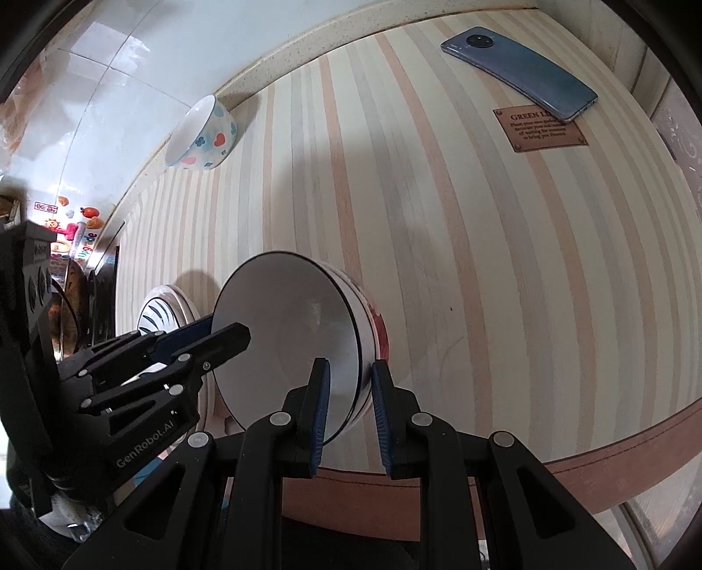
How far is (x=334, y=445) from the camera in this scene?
20.3cm

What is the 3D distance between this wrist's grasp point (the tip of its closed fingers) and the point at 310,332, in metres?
0.05

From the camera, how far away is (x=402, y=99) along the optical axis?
7.73 inches

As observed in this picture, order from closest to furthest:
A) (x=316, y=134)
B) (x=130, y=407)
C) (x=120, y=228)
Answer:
(x=130, y=407) → (x=316, y=134) → (x=120, y=228)

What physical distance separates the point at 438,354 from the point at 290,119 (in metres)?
0.28

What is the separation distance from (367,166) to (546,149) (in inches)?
5.97

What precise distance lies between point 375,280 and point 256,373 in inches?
4.26

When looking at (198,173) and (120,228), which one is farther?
(120,228)

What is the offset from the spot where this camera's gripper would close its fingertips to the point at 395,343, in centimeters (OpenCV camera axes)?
(3.3, -0.2, 6.1)

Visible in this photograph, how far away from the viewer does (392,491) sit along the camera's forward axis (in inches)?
6.89

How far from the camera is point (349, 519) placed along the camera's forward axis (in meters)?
0.19

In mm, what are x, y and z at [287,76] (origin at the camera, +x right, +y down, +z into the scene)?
(-82, -296, 266)

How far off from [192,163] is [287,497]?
0.40 metres

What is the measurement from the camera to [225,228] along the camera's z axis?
274mm

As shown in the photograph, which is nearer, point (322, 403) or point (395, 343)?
point (322, 403)

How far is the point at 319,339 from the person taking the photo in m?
0.17

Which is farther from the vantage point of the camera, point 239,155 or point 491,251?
point 239,155

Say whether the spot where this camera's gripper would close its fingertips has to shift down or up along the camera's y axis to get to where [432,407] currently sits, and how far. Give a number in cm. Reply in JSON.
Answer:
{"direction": "down", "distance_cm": 4.2}

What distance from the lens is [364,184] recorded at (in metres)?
0.21

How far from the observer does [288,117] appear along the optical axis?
0.820 feet

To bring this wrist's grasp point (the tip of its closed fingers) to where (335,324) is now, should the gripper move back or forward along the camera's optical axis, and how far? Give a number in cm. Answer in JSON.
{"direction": "forward", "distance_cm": 3.2}

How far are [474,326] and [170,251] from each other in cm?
39.8

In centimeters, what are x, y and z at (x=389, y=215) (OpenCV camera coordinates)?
(3.1, -6.1, 19.6)

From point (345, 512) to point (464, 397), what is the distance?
0.15m

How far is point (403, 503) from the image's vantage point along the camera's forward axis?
169 millimetres

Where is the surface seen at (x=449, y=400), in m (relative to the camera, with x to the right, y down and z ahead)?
(0.071, 0.073, 0.170)

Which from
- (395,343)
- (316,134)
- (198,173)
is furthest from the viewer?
(198,173)
